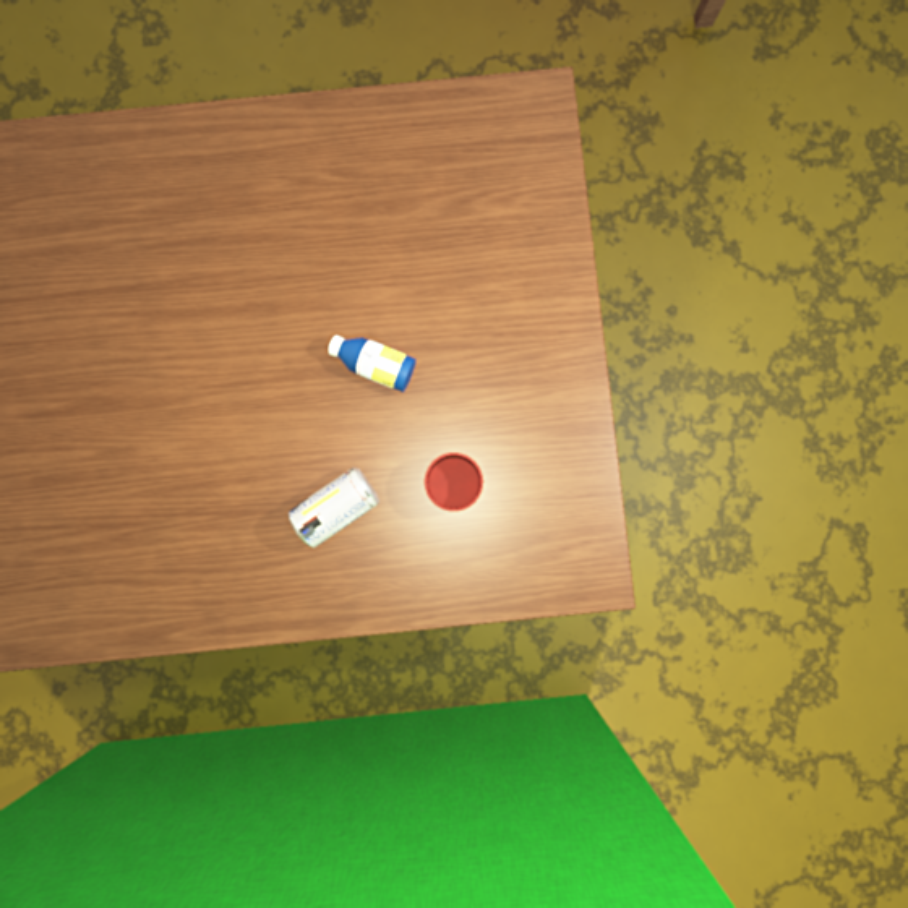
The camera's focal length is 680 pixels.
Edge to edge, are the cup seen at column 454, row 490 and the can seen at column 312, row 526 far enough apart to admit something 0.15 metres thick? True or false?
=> false
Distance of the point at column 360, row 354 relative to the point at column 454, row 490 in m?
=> approx. 0.25 metres
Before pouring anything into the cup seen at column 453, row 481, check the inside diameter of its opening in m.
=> approx. 0.08 metres
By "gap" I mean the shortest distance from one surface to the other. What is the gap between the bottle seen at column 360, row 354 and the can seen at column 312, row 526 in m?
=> approx. 0.13 metres
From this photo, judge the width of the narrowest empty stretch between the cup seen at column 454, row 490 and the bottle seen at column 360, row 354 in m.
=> approx. 0.11 metres
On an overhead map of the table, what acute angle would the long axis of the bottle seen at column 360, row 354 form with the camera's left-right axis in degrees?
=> approx. 22 deg
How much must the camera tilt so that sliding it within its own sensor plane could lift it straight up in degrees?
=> approx. 86 deg
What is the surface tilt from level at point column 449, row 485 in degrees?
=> approx. 0 deg
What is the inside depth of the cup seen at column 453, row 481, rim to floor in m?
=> approx. 0.06 metres
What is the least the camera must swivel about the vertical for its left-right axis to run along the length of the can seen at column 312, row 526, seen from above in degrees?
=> approx. 34 deg
